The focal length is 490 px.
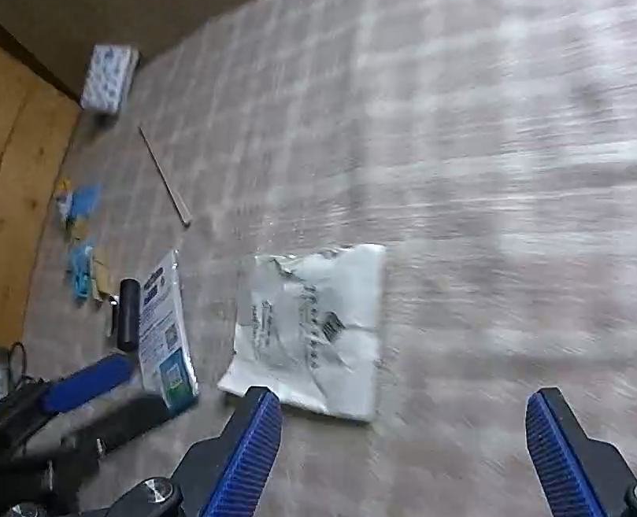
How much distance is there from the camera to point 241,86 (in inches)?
14.20

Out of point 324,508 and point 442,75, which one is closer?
point 324,508

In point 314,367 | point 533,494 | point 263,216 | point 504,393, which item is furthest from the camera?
point 263,216

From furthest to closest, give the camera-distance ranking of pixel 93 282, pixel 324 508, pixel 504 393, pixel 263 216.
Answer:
pixel 93 282 > pixel 263 216 > pixel 324 508 > pixel 504 393

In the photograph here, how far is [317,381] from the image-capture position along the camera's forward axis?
0.753 feet

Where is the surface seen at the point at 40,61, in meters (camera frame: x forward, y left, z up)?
(0.566, 0.403, 0.272)

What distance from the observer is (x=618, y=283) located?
0.154 metres

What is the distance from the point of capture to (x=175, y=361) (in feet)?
0.996

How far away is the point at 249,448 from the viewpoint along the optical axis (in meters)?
0.095

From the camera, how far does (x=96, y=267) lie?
41.8 cm

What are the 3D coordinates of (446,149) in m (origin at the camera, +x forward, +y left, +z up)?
(0.222, -0.060, 0.052)

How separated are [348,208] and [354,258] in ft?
0.095

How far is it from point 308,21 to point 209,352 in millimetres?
244

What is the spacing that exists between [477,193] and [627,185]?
0.217 feet

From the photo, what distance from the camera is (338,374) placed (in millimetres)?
223

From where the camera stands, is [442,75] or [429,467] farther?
[442,75]

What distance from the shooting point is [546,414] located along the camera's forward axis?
0.092 m

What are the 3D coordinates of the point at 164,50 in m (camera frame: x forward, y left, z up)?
(0.504, 0.184, 0.235)

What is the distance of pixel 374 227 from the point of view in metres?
0.235

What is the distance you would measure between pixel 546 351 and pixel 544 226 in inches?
2.00

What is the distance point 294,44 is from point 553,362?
0.283 m

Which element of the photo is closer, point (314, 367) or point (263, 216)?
point (314, 367)

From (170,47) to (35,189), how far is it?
27.2 cm
